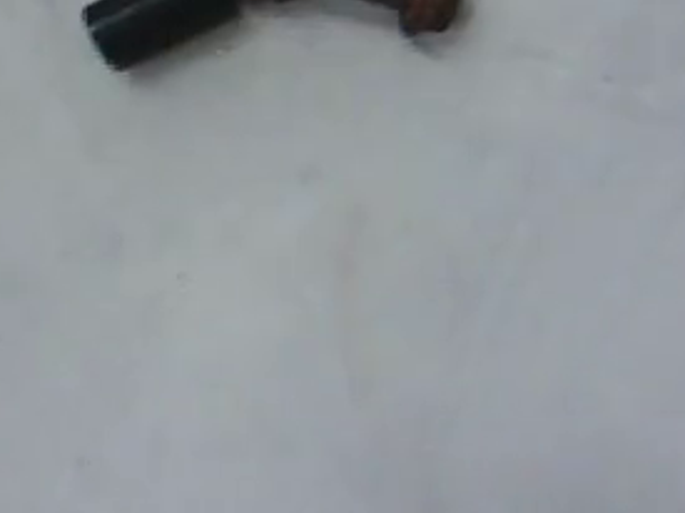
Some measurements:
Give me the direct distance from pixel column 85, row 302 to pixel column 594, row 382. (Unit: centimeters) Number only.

13.2

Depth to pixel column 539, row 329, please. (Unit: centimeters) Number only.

30.4

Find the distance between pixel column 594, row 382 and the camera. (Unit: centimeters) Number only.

30.3

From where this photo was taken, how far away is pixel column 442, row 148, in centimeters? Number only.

30.4

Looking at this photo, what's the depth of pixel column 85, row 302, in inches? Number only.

12.6

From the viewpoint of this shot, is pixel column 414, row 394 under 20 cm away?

nope

